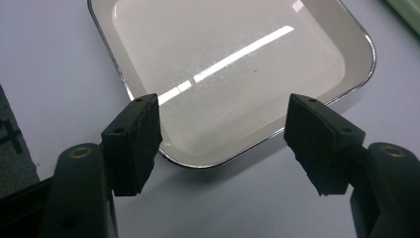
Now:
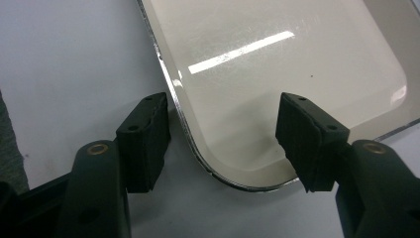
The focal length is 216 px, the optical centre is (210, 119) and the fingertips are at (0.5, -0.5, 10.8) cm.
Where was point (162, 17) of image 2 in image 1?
[128, 45]
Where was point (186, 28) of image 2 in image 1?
[147, 51]
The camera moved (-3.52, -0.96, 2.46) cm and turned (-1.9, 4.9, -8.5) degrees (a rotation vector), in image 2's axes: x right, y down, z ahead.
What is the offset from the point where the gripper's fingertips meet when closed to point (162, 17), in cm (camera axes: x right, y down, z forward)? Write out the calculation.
In image 1: (128, 45)
Lens distortion: small
Without the rotation = (128, 45) rotated by (1.9, -4.9, 8.5) degrees = (118, 21)
Shift in x = 118 − 162 = -44 px
Pixels from centre = 118 − 210 = -92 px
Depth = (focal length × move right − pixels from centre × move ahead) / shift = (216 × (-3.52) − (-92) × 2.46) / (-44) = (-760.32 − (-226.32)) / (-44) = -534 / (-44) = 12.1 cm
Right of the camera = (x − centre x) × depth / focal length = (162 − 210) × 12.1 / 216 = -2.7 cm
Down from the camera = (y − centre y) × depth / focal length = (17 − 119) × 12.1 / 216 = -5.7 cm
Offset = (right, down, depth) − fingertips = (-2.7, -5.7, 12.1) − (0.5, -0.5, 10.8) = (-3.2, -5.2, 1.3) cm
Is that point where the fingertips would close? no
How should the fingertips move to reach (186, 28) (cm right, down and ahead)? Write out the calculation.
In image 1: (147, 51)
Lens distortion: small
Without the rotation = (147, 51) rotated by (1.9, -4.9, 8.5) degrees = (137, 31)
Shift in x = 137 − 186 = -49 px
Pixels from centre = 137 − 210 = -73 px
Depth = (focal length × move right − pixels from centre × move ahead) / shift = (216 × (-3.52) − (-73) × 2.46) / (-49) = (-760.32 − (-179.58)) / (-49) = -580.74 / (-49) = 11.9 cm
Right of the camera = (x − centre x) × depth / focal length = (186 − 210) × 11.9 / 216 = -1.3 cm
Down from the camera = (y − centre y) × depth / focal length = (28 − 119) × 11.9 / 216 = -5.0 cm
Offset = (right, down, depth) − fingertips = (-1.3, -5.0, 11.9) − (0.5, -0.5, 10.8) = (-1.8, -4.5, 1.1) cm
Is that point where the fingertips would close? no
